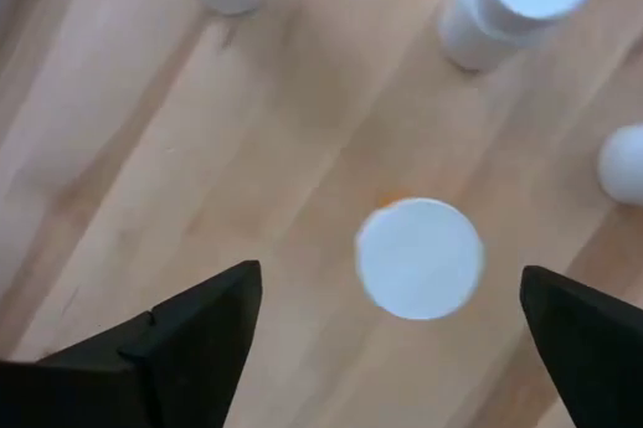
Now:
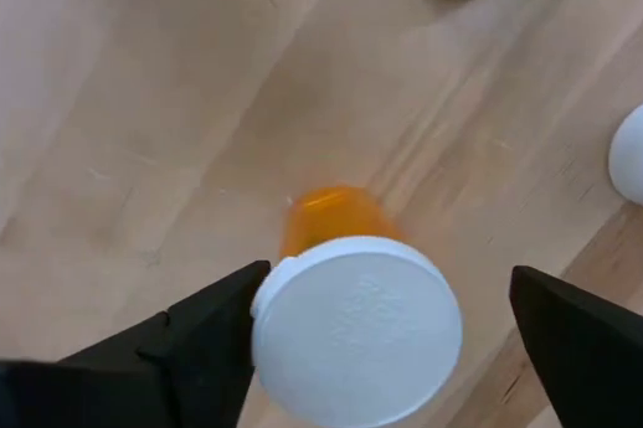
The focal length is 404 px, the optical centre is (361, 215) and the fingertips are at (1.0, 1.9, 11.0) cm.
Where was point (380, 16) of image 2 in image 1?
[429, 84]
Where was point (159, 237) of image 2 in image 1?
[284, 229]
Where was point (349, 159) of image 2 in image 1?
[413, 176]
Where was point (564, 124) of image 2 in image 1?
[560, 148]
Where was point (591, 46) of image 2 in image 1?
[574, 93]
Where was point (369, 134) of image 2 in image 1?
[427, 159]
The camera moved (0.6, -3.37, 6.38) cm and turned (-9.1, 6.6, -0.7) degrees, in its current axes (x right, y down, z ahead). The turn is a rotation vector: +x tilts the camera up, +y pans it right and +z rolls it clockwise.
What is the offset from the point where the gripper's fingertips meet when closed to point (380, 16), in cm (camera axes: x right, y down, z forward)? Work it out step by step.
In image 1: (429, 84)
Lens distortion: small
Without the rotation = (429, 84) rotated by (9.1, -6.6, 0.7) degrees = (387, 12)
Parallax in x = 387 - 380 = 7 px, too small to triangulate
Depth ~ 12.6 cm
Right of the camera = (x - centre x) * depth / focal length = (380 - 361) * 12.6 / 404 = 0.6 cm
Down from the camera = (y - centre y) * depth / focal length = (16 - 215) * 12.6 / 404 = -6.2 cm
Offset = (right, down, depth) - fingertips = (0.6, -6.2, 12.6) - (1.0, 1.9, 11.0) = (-0.4, -8.1, 1.6) cm
Would the fingertips close on that exact spot? no
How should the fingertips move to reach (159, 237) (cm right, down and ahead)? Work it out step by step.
In image 1: (284, 229)
Lens distortion: small
Without the rotation = (284, 229) rotated by (9.1, -6.6, 0.7) degrees = (234, 163)
Parallax in x = 234 - 159 = 75 px
Pixels from centre = 234 - 361 = -127 px
Depth = (focal length * move right - pixels from centre * move ahead) / parallax = (404 * 0.6 - (-127) * 6.38) / 75 = (242.4 - (-810.26)) / 75 = 1052.66 / 75 = 14.0 cm
Right of the camera = (x - centre x) * depth / focal length = (159 - 361) * 14.0 / 404 = -7.0 cm
Down from the camera = (y - centre y) * depth / focal length = (237 - 215) * 14.0 / 404 = 0.8 cm
Offset = (right, down, depth) - fingertips = (-7.0, 0.8, 14.0) - (1.0, 1.9, 11.0) = (-8.0, -1.1, 3.0) cm
Would the fingertips close on that exact spot? no
